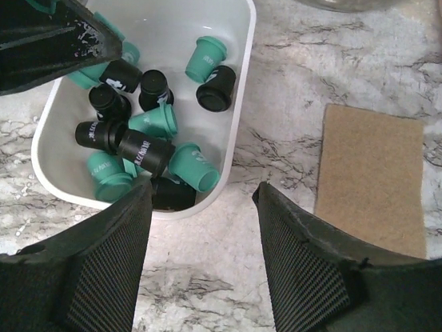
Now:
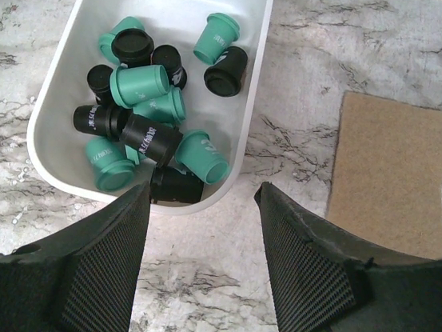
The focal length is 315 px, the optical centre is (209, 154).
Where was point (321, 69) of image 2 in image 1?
[304, 84]
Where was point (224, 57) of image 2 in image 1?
[215, 75]
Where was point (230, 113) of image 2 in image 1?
[220, 126]
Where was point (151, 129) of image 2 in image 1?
[145, 142]
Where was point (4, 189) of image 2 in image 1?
[8, 203]
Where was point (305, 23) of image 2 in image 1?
[288, 43]
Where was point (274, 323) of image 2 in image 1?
[268, 325]
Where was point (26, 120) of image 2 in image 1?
[29, 138]
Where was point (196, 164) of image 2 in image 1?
[188, 174]
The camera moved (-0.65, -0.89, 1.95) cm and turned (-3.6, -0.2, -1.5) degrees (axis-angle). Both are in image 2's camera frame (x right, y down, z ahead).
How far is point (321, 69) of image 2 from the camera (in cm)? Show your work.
In image 1: (304, 84)
Lens distortion: small
With the camera's turn undone = (304, 84) rotated by (3.6, 0.2, 1.5) degrees = (309, 65)
Disparity in x = 309 - 321 = -12 px
Pixels from centre = 309 - 209 = 100 px
Depth = (focal length × move right - pixels from centre × move ahead) / disparity = (315 × (-0.65) - 100 × 1.95) / (-12) = (-204.75 - 195) / (-12) = -399.75 / (-12) = 33.3 cm
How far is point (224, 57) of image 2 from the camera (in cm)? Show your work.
In image 1: (215, 75)
Lens distortion: small
With the camera's turn undone = (215, 75) rotated by (3.6, 0.2, 1.5) degrees = (219, 54)
Disparity in x = 219 - 224 = -5 px, too small to triangulate
Estimated depth ≈ 28.3 cm
